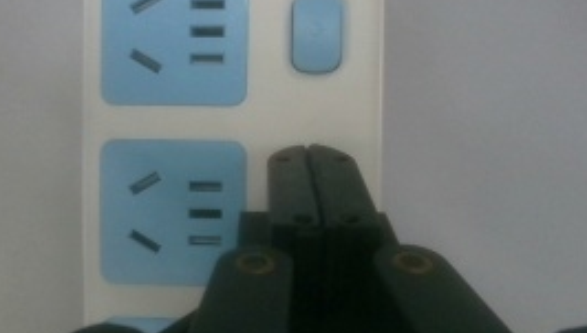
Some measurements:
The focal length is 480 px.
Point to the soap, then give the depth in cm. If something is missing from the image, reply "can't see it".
can't see it

Could you estimate how far the blue switch button is from the camera in cm? Digits only. If something is missing from the image, reply "can't see it".
10.8

What depth does the camera see point 460,71 at in cm? Digits only.
13.9

How far does point 80,82 lie from the point of view of this shot in cm? Digits only.
13.6

